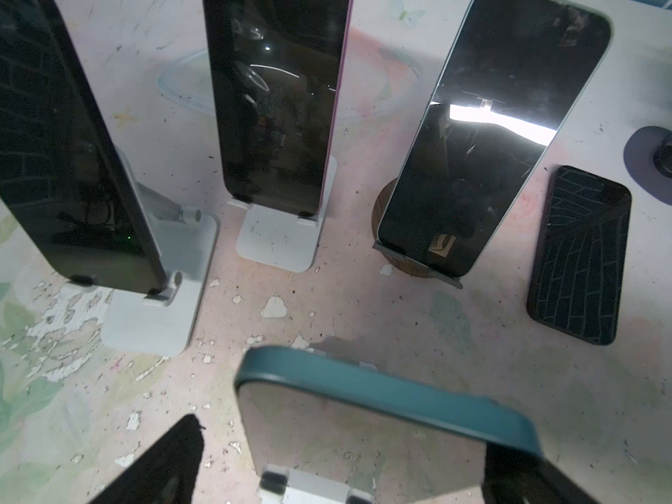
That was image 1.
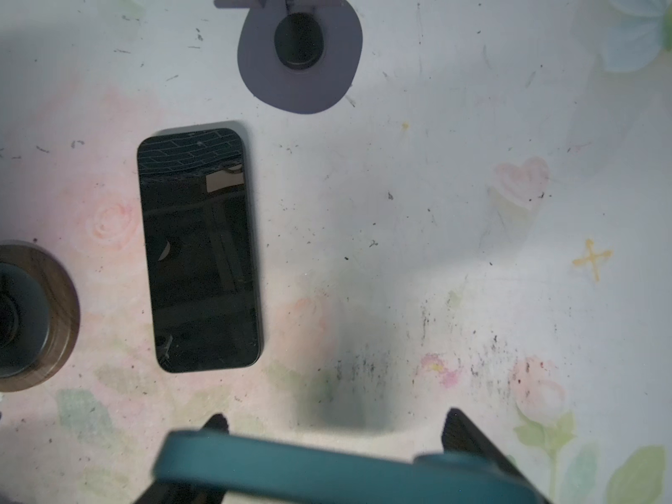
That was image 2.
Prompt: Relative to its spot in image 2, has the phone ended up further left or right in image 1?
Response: Right.

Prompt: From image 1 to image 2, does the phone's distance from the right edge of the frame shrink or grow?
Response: Grow.

